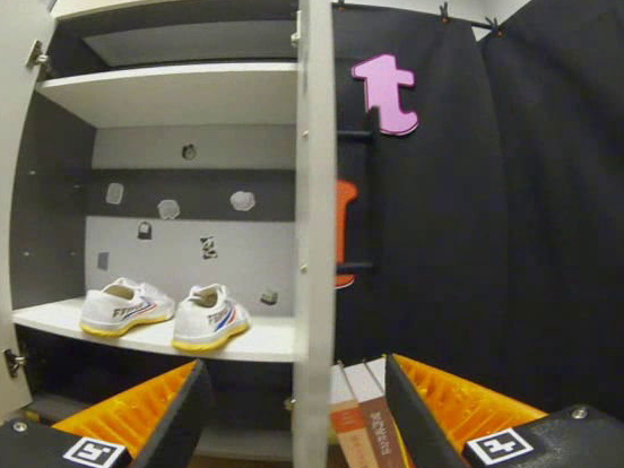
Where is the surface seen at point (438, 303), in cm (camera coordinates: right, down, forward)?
(34.1, 22.0, 92.5)

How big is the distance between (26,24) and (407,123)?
0.970 metres

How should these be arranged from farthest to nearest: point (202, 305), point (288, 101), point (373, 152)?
point (373, 152), point (288, 101), point (202, 305)

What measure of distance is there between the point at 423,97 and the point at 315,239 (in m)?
0.953

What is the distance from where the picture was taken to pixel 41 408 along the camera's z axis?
17.02 inches

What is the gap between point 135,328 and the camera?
0.532m

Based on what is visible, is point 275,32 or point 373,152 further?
point 373,152

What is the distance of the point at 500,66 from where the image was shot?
958mm

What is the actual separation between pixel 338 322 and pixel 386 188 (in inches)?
16.61

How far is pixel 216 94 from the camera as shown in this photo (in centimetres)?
58.1

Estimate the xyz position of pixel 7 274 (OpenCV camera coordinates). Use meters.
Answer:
(-0.503, 0.097, 0.441)

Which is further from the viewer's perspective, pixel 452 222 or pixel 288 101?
pixel 452 222

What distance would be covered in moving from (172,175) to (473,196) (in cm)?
79.1

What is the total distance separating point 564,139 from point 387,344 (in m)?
0.772

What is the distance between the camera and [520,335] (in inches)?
33.84

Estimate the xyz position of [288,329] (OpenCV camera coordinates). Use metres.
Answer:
(-0.039, 0.193, 0.620)

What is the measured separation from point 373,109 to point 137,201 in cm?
66.6

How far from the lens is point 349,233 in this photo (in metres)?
0.940

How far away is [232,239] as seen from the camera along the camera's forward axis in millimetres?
762

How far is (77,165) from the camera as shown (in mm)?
666

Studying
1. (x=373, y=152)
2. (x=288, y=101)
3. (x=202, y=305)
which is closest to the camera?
(x=202, y=305)

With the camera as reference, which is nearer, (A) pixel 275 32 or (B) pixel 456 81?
(A) pixel 275 32

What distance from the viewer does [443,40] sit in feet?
3.285
